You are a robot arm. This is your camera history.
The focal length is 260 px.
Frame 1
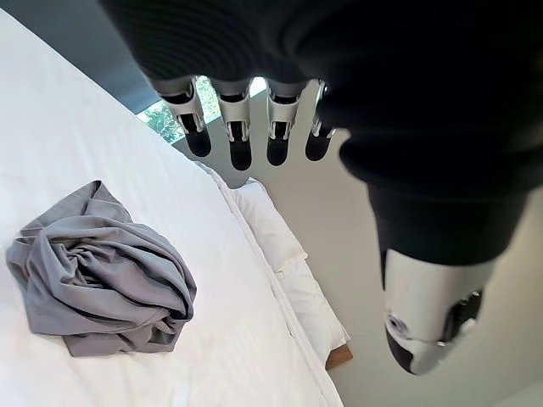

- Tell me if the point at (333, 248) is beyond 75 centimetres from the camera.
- yep
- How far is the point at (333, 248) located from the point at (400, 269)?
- ~139.4 centimetres
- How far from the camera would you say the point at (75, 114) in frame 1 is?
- 42.8 centimetres.
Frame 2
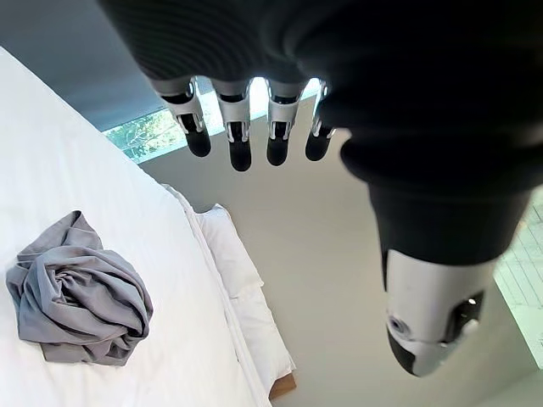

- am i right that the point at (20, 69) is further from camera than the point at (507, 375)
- nope
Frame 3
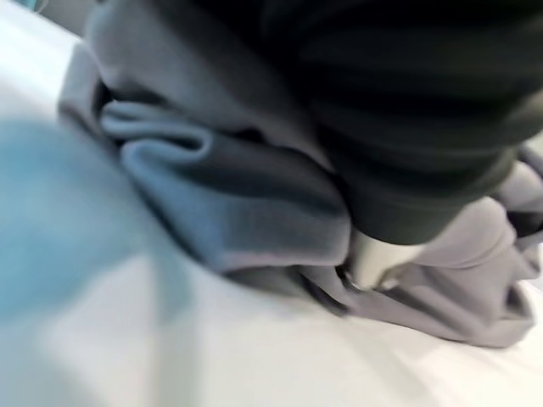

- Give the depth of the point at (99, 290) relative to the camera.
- Depth: 10.0 centimetres.
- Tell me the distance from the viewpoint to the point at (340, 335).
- Somewhere near 12.3 centimetres.
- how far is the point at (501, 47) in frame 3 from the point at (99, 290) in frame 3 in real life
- That's roughly 13.0 centimetres.
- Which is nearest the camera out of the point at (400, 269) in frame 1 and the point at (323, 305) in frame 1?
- The point at (400, 269) in frame 1 is closest.
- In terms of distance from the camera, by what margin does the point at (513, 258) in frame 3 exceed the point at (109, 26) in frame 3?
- Roughly 4.0 centimetres.
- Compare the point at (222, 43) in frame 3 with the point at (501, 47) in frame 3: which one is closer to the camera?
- The point at (501, 47) in frame 3.
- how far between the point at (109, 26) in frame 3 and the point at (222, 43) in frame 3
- approx 3.9 centimetres
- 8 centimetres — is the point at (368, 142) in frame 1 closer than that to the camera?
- yep
